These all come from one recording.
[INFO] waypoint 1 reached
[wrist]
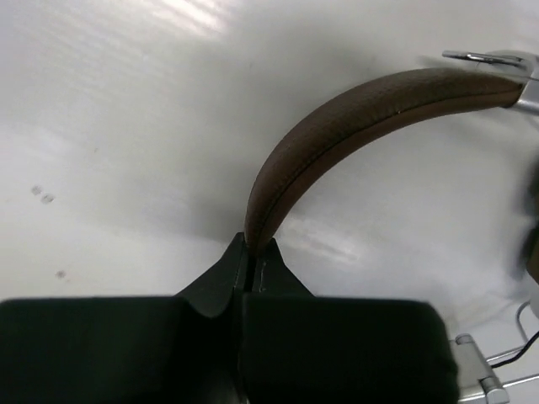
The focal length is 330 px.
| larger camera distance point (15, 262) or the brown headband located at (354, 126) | Point (15, 262) |
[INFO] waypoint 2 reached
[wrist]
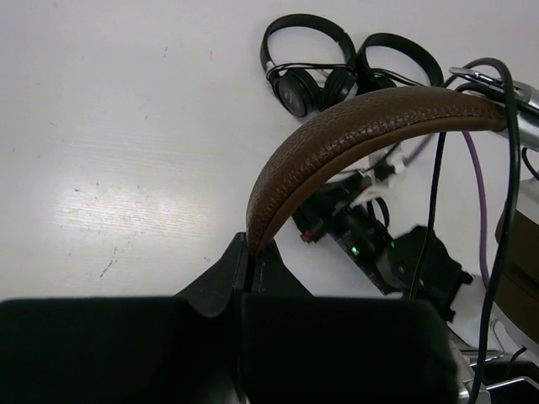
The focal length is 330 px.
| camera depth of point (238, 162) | 474 mm |
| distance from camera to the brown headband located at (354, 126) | 98 mm |
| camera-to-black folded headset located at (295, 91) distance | 445 mm |
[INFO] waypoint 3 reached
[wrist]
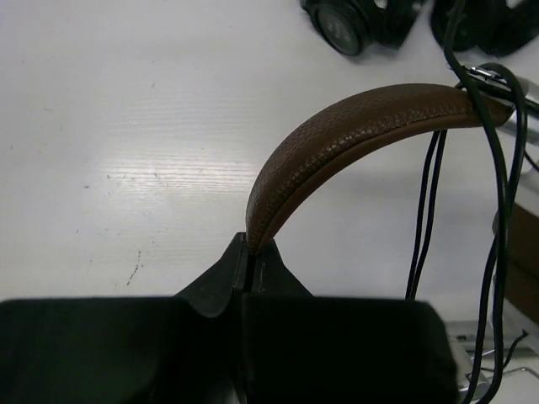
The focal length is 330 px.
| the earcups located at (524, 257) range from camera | 157 mm |
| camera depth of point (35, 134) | 352 mm |
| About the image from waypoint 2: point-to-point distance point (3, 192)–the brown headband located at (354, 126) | 465 mm |
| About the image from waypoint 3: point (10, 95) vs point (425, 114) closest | Point (425, 114) |
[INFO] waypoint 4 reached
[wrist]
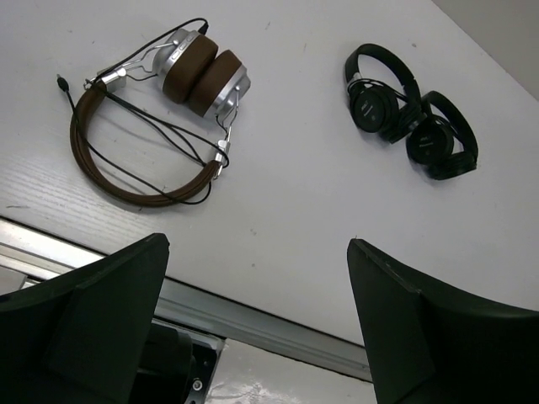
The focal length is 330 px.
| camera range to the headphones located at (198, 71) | 337 mm |
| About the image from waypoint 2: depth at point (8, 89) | 417 mm |
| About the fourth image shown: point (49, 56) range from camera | 337 mm |
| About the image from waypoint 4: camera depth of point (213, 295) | 376 mm |
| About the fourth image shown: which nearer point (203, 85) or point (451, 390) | Point (451, 390) |
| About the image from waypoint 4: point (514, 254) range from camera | 662 mm |
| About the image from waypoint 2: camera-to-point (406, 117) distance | 94 mm |
